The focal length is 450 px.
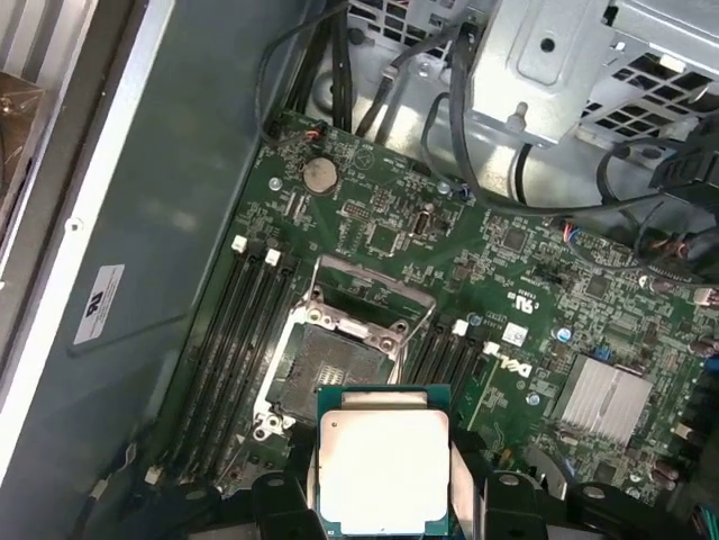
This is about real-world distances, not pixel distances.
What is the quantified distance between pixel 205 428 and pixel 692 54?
31.9 centimetres

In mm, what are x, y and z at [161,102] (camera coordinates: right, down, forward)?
(-64, -56, 143)

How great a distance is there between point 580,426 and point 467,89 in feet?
0.684

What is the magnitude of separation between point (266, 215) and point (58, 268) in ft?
0.513

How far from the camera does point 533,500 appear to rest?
0.101m

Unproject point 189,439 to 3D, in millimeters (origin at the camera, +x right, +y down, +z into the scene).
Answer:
(-106, 103, 279)

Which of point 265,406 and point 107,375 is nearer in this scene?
point 107,375

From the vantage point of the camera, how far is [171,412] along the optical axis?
0.917ft

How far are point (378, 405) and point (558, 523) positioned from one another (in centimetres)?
6.4

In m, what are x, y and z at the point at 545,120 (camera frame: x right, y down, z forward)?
(0.079, -0.066, 0.187)

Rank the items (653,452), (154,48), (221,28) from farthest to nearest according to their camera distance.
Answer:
(653,452) > (221,28) > (154,48)

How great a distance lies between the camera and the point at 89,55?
11.7cm

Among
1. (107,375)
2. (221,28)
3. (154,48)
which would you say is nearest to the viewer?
(154,48)

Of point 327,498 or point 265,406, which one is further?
point 265,406

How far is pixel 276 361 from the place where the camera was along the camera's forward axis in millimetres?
276

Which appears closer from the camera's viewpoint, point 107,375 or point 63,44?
point 107,375

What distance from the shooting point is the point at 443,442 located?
14.8 cm

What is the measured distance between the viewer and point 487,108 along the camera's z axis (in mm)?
186

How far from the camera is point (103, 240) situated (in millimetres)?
149

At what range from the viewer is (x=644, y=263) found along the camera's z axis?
0.851ft

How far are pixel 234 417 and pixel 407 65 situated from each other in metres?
0.246

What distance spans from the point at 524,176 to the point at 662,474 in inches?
8.11

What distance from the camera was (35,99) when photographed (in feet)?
0.930
